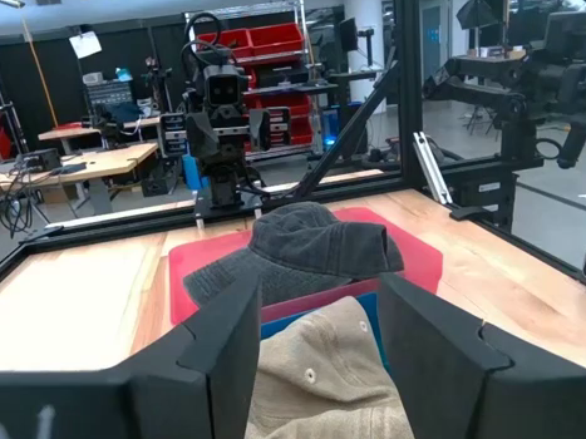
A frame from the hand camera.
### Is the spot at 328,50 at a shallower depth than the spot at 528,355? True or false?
False

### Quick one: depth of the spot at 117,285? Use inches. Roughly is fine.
23 inches

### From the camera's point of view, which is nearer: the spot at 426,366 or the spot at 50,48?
The spot at 426,366

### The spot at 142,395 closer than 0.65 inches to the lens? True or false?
False

